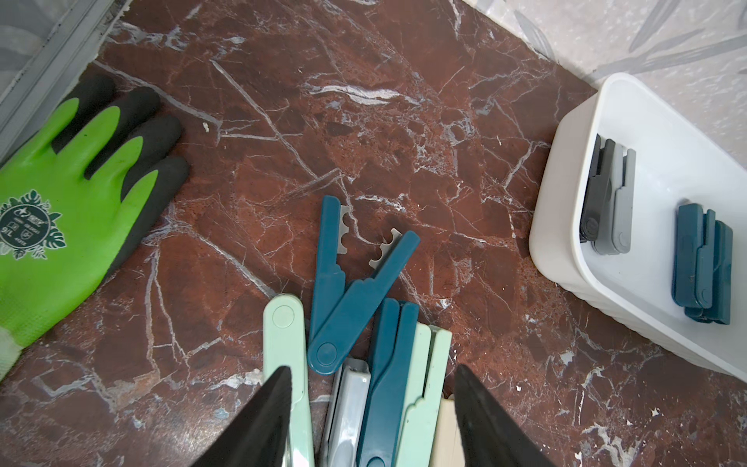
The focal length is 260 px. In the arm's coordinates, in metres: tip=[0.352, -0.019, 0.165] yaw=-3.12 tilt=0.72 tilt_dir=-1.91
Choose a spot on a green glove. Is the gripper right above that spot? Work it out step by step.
Green glove: pixel (86, 188)
Going straight down, the gripper lands at: (326, 328)
Error right in the image ≈ -0.175 m
Error up in the image ≈ 0.098 m
Image right, in the arm's axes = (cos(yaw), sin(yaw)) = (cos(-3.12), sin(-3.12)) = (-1.000, -0.022)
Image up, in the arm's axes = (-sin(yaw), cos(yaw)) = (0.022, -1.000)
Move = error right × image right + error up × image up = -0.175 × (-1.000, -0.022) + 0.098 × (0.022, -1.000) = (0.177, -0.094) m
New position = tip + move = (0.352, -0.019) + (0.177, -0.094) = (0.529, -0.113) m
Length of the move = √(0.177² + (-0.094)²) = 0.200 m
Lined up (within 0.02 m)? 0.200 ≥ 0.02, so no
